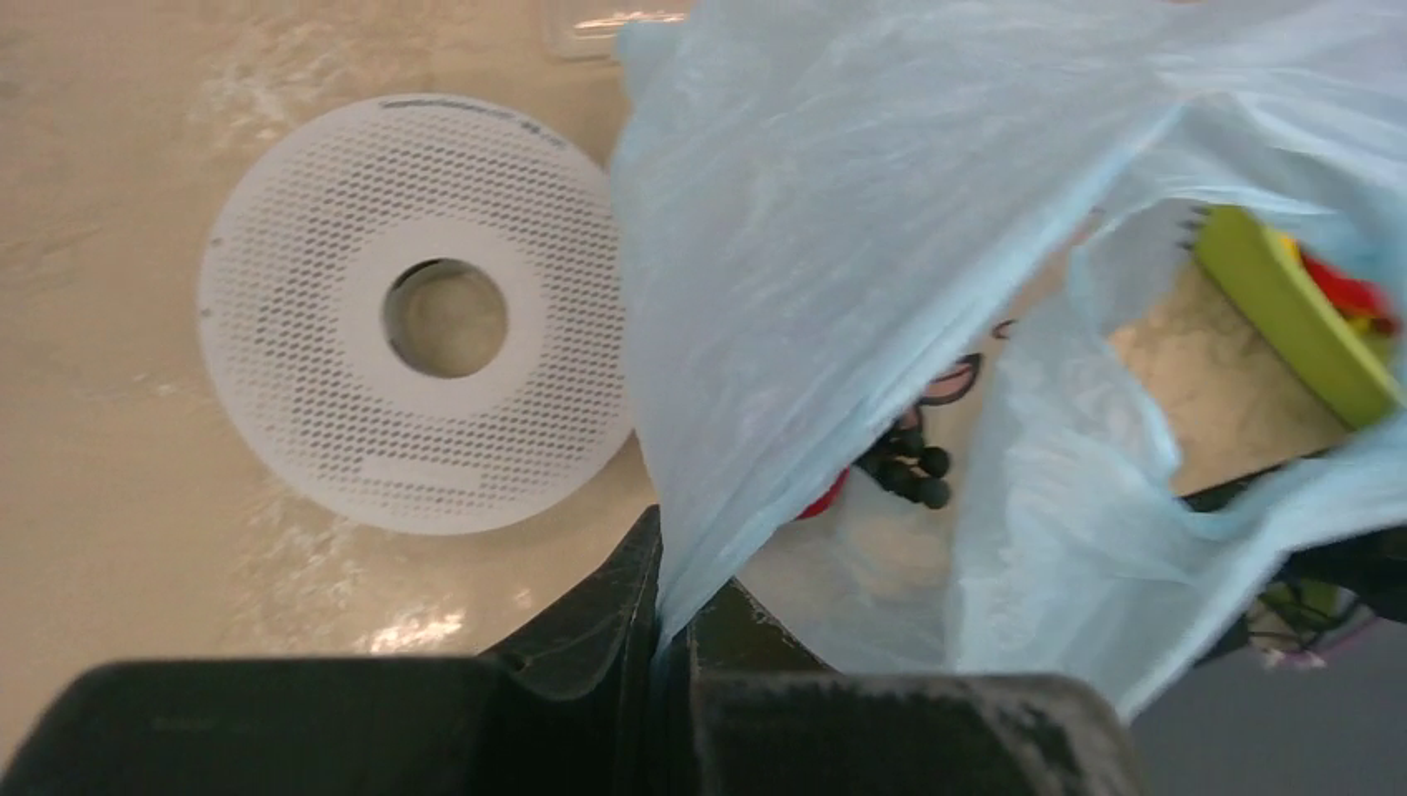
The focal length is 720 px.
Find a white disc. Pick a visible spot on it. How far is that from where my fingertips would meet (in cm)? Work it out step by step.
Where the fingertips would meet: at (676, 521), depth: about 14.8 cm
White disc: at (284, 382), depth: about 30.6 cm
Forward = object depth - fingertip depth = 30.6 - 14.8 = 15.8 cm
Right of the fingertips: about -17.8 cm
Down from the fingertips: about -3.4 cm
Straight-line distance = sqrt(forward^2 + right^2 + down^2) = sqrt(15.8^2 + (-17.8)^2 + (-3.4)^2) = 24.0 cm
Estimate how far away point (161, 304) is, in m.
0.349
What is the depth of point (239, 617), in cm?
36.7
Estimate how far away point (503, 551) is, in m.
0.399
